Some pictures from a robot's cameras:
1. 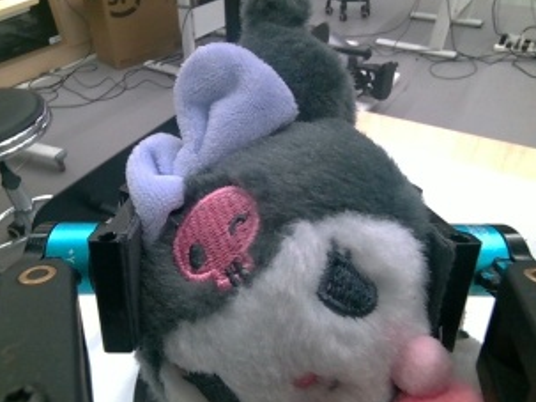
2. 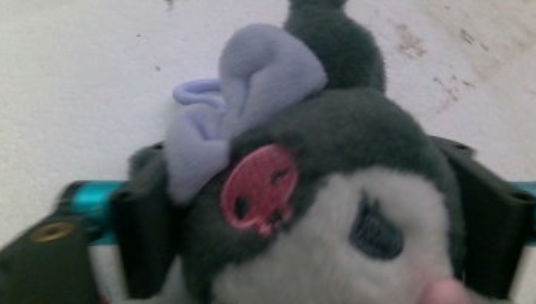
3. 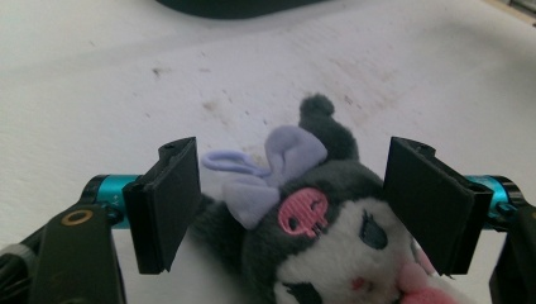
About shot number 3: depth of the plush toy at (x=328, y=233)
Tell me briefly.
About 0.10 m from the camera.
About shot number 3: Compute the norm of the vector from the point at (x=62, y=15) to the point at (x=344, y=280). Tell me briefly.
They're about 0.28 m apart.
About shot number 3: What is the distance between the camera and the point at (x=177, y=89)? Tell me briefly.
Roughly 0.19 m.
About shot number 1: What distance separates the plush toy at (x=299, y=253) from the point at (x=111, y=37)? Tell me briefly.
roughly 2.46 m
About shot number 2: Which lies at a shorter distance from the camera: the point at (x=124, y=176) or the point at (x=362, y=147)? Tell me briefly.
The point at (x=362, y=147) is nearer the lens.
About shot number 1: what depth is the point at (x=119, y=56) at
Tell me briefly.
Estimated at 2.23 m.
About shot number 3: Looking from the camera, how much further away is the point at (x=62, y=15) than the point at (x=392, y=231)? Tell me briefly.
Around 0.13 m, I think.
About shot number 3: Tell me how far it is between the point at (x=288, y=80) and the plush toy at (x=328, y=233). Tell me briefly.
Around 0.15 m.
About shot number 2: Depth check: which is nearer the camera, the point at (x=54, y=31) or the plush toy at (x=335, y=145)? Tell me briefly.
That would be the plush toy at (x=335, y=145).
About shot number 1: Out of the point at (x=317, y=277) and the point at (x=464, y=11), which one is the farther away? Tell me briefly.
The point at (x=464, y=11) is the more distant one.
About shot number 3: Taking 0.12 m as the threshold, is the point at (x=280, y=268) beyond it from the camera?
no
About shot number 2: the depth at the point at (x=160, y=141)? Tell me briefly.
That's 0.13 m.
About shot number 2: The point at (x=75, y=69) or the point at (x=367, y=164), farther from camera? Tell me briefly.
Farther: the point at (x=75, y=69)
